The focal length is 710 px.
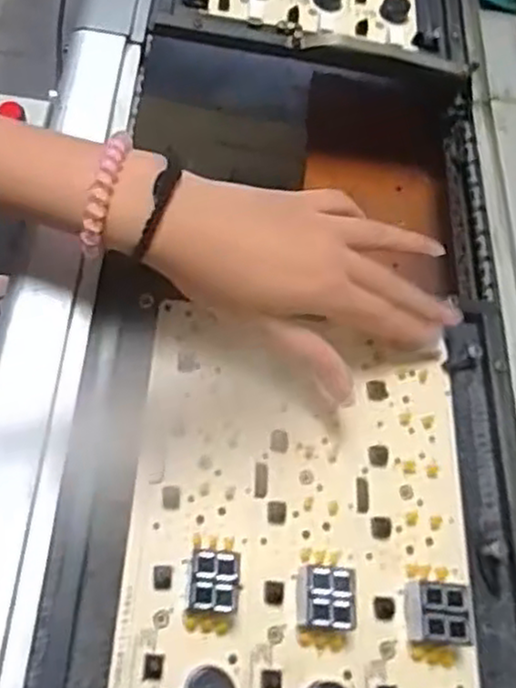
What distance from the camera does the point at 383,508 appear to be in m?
0.399

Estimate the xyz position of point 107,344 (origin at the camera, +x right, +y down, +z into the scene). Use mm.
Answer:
(-82, -2, 389)

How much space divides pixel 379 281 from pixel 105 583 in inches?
7.81

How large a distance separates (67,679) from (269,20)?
0.413 meters

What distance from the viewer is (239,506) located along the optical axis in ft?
1.251

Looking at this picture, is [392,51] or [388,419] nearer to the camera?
[388,419]

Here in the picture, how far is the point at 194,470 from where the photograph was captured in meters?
0.381

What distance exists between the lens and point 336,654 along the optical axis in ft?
1.215

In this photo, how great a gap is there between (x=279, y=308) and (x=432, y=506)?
133mm

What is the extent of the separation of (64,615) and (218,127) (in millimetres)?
387

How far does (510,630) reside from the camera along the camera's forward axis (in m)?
0.393

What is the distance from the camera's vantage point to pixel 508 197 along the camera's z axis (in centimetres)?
47.3

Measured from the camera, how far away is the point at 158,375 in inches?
15.41

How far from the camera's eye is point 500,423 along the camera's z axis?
1.395 feet

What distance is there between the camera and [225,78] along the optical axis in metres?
0.582

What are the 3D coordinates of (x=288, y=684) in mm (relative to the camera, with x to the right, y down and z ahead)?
(10, 144, 361)

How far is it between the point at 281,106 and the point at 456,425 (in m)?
0.304

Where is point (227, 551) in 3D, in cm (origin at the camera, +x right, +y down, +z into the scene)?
(-1.7, 9.4, 37.4)

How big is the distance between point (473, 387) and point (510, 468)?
0.144ft

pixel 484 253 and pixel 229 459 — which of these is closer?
pixel 229 459
